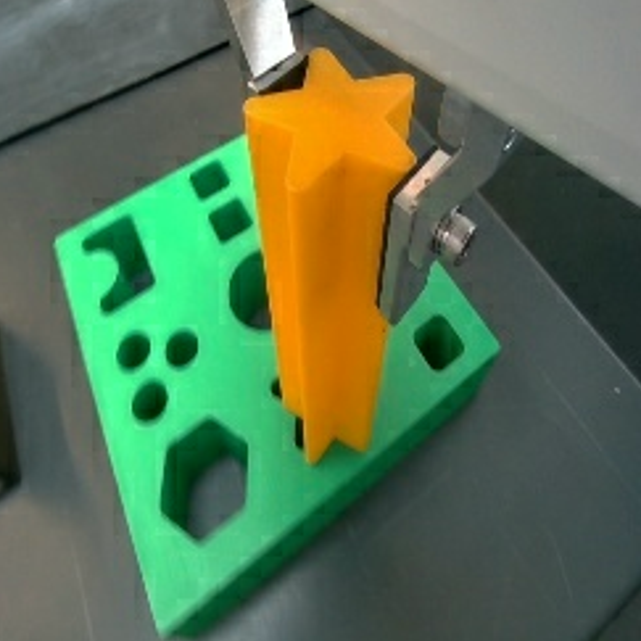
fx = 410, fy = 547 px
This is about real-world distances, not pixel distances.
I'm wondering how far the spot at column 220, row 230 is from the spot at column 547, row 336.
Approx. 26.4 cm.
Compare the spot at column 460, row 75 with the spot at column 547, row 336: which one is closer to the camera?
The spot at column 460, row 75.
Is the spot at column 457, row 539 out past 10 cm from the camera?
Yes.
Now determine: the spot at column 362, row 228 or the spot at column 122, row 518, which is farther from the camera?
The spot at column 122, row 518.
